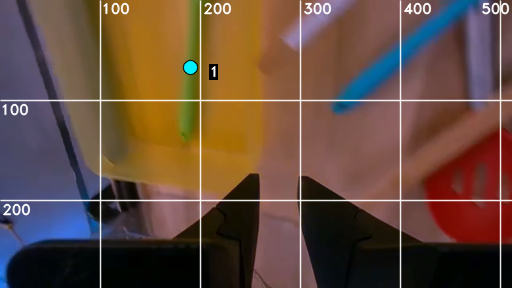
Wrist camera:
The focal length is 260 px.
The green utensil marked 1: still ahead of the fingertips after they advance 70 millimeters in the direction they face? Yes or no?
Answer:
Yes
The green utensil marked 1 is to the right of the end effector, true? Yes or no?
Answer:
No
